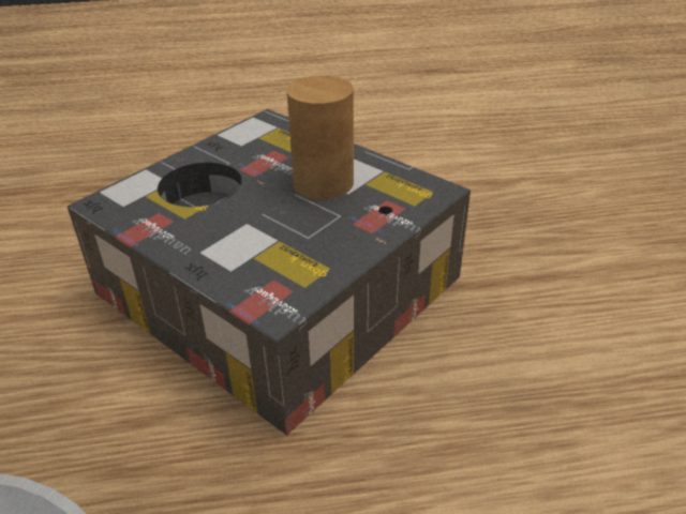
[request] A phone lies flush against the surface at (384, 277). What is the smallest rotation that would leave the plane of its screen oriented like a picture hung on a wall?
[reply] About 0°
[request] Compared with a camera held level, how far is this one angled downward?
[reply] About 38°
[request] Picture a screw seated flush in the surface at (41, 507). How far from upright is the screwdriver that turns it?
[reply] About 59°
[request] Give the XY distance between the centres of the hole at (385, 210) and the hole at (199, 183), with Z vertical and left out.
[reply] About 7 cm
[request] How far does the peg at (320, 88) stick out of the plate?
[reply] About 4 cm
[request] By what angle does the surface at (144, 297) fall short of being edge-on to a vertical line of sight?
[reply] About 0°
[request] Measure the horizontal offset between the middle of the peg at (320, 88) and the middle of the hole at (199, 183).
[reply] About 5 cm
